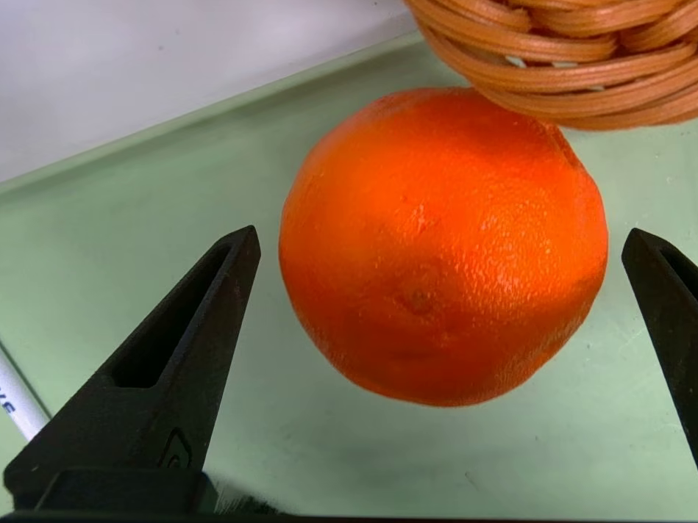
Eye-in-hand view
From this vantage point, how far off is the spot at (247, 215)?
6.4 in.
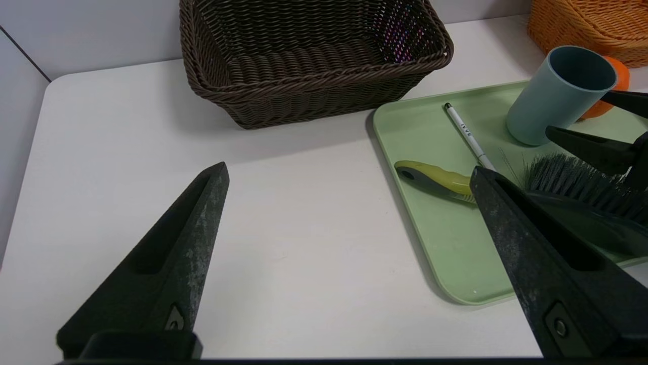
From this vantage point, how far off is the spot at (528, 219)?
3.5 in.
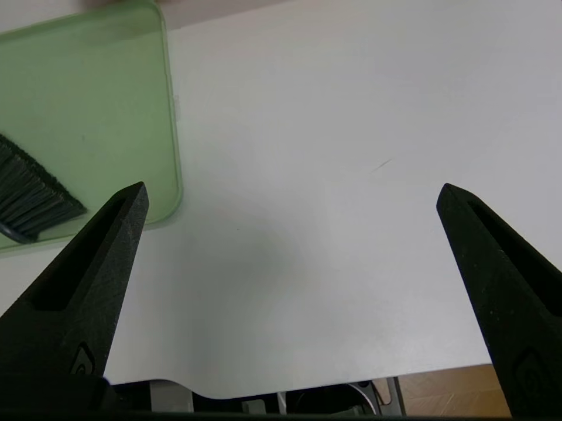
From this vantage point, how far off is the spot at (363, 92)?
15.3 in.
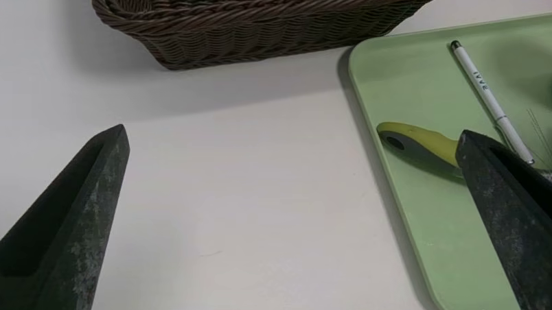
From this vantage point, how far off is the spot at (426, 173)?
14.7 in.
